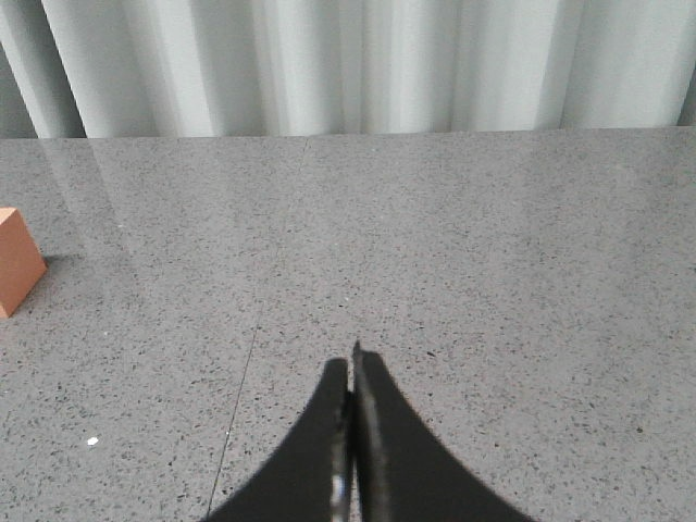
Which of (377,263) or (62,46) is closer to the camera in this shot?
(377,263)

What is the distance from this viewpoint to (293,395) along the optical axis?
1.107 feet

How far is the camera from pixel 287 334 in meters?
0.38

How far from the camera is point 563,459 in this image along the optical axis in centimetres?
29.7

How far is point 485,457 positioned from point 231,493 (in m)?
0.14

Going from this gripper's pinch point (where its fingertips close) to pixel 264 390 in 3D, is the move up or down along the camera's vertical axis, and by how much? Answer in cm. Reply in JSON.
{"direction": "down", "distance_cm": 5.9}

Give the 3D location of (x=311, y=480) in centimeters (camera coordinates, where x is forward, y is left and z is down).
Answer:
(7.0, 0.4, 3.0)

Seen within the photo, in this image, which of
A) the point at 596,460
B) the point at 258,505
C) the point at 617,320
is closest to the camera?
the point at 258,505

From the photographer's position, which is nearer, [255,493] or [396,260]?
[255,493]

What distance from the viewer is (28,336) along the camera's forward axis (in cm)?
39.0

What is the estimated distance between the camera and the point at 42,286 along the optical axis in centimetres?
43.7

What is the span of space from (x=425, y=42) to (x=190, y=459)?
0.49 metres

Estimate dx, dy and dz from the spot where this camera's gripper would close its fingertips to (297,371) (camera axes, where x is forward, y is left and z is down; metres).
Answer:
(0.237, 0.034, 0.049)

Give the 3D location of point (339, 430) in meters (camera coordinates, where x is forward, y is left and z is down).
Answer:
(0.083, 0.001, 0.028)

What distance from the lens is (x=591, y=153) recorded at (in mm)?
592

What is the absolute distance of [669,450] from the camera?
0.30 metres

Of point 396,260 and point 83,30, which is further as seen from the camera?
point 83,30

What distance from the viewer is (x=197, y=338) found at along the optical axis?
0.38 metres

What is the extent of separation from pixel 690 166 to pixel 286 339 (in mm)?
462

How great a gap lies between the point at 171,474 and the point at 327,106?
0.46 meters

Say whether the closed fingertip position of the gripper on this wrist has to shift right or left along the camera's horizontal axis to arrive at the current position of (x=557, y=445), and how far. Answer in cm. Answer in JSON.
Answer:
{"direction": "right", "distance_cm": 11.7}

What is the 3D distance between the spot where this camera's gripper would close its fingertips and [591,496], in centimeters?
22.7

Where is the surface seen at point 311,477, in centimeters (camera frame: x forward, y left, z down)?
(7.0, 0.4, 3.0)

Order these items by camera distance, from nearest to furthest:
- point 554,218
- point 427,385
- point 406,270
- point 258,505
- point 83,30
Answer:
1. point 258,505
2. point 427,385
3. point 406,270
4. point 554,218
5. point 83,30

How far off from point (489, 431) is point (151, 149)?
507 mm

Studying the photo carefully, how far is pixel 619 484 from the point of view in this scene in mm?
284

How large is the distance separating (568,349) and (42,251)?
437mm
